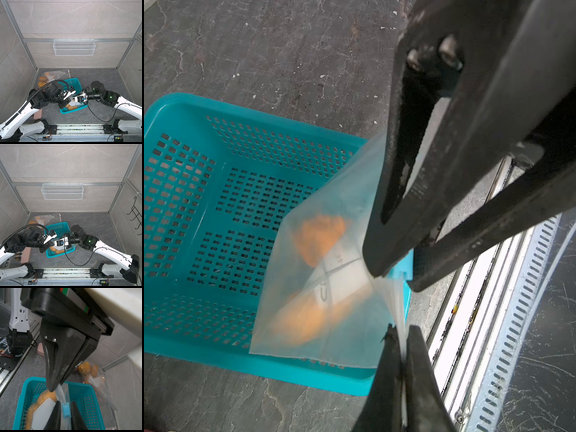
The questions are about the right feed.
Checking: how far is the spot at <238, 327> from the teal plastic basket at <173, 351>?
Roughly 6 centimeters.
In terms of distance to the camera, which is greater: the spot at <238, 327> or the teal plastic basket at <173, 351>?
The spot at <238, 327>, it's more distant.
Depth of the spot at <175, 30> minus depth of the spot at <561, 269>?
By about 15 centimeters.
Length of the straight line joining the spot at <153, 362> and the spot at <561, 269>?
approx 61 centimeters
